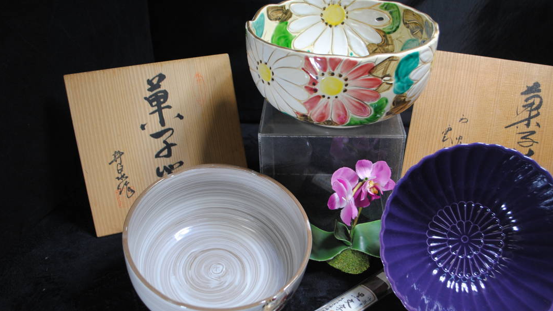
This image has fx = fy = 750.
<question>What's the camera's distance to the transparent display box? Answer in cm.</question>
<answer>91.3 cm.</answer>
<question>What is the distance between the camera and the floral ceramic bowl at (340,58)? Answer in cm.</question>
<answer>74.5 cm.</answer>
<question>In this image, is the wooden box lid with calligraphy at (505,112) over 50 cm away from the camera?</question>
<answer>Yes.</answer>
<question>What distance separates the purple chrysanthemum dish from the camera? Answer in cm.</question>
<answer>78.3 cm.</answer>
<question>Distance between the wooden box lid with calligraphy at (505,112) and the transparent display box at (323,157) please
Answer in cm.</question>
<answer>22.3 cm.</answer>
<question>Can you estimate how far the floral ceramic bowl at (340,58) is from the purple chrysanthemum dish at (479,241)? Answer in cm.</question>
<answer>23.8 cm.</answer>
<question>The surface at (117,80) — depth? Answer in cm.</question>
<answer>86.2 cm.</answer>
